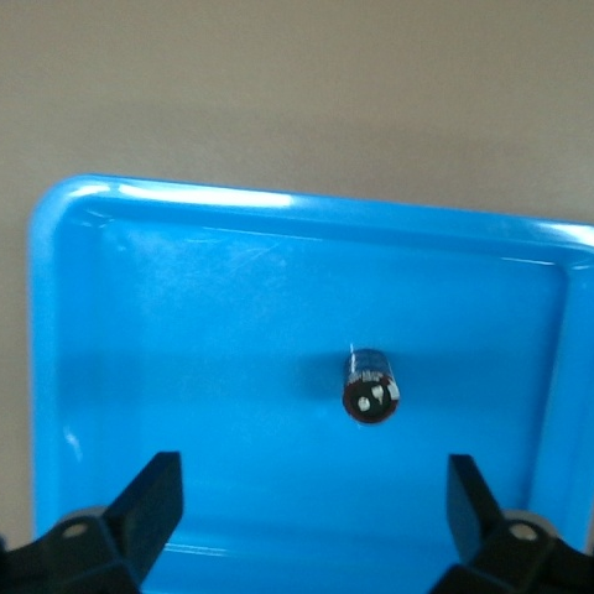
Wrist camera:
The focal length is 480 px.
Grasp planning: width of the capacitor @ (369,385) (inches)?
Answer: 1.1 inches wide.
